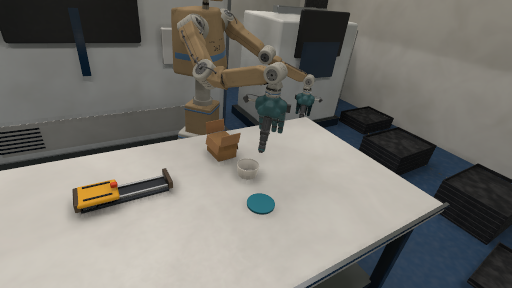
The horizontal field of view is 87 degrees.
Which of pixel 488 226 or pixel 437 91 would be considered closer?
pixel 488 226

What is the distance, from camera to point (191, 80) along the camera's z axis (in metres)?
2.632

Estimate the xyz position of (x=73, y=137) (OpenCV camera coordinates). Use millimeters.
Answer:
(-1555, -55, 2323)

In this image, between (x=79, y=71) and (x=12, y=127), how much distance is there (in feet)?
2.123

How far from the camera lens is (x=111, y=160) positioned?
47.55 inches

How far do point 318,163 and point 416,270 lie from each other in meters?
1.231

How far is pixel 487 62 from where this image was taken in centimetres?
298.3

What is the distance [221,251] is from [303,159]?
67.6 centimetres

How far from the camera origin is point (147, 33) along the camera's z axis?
7.356 feet

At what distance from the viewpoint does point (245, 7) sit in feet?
15.558

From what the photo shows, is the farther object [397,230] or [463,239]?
[463,239]

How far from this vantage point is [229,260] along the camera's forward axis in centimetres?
83.4

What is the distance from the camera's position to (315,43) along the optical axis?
293.7 cm

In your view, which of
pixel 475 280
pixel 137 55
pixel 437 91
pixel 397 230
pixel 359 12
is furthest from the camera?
pixel 359 12

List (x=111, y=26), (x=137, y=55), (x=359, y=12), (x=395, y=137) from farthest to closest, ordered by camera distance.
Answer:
1. (x=359, y=12)
2. (x=395, y=137)
3. (x=137, y=55)
4. (x=111, y=26)

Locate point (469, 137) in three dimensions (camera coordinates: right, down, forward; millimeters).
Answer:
(2551, -78, 3258)

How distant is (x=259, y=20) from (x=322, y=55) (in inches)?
31.40

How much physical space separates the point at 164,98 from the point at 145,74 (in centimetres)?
28.1

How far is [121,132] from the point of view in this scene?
251.4cm

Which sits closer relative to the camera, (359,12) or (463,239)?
(463,239)

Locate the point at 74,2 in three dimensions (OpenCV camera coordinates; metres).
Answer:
(-1.250, -0.974, 1.877)

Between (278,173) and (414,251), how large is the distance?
1482mm

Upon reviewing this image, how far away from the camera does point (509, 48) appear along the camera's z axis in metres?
2.810
